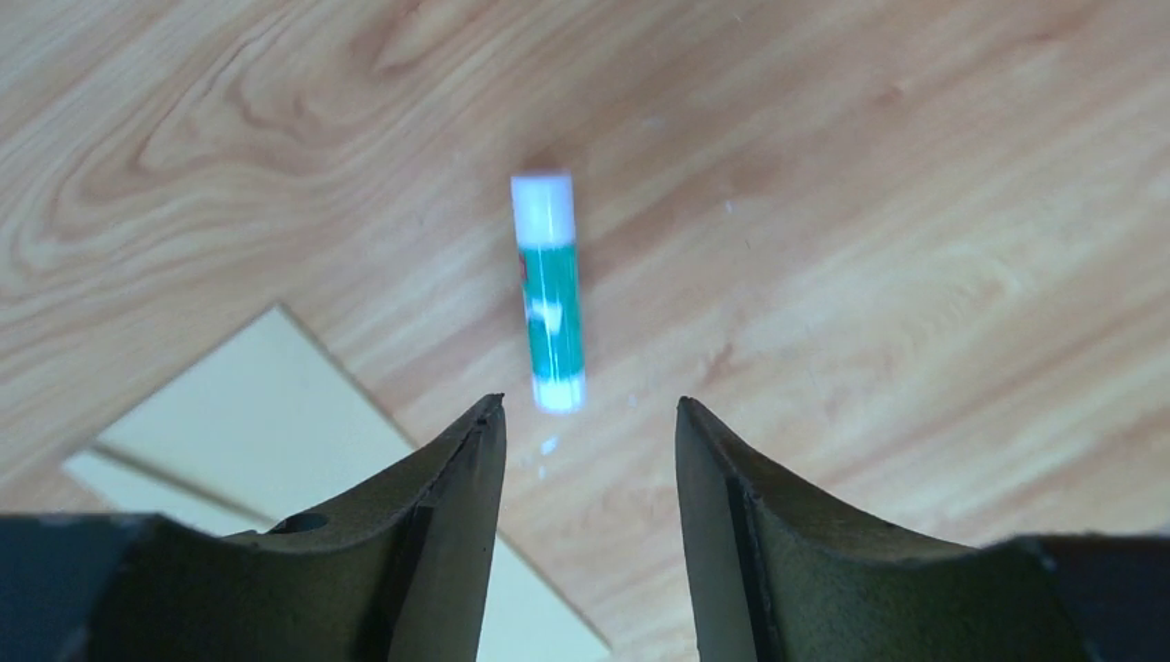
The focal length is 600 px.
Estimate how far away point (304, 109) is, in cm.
18.8
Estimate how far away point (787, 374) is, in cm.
23.9
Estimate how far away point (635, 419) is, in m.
0.242
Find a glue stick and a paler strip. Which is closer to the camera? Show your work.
Glue stick: at (549, 290), depth ≈ 19.9 cm
Paler strip: at (131, 480), depth ≈ 23.5 cm
Compare the depths: 19.9 < 23.5
Closer: glue stick
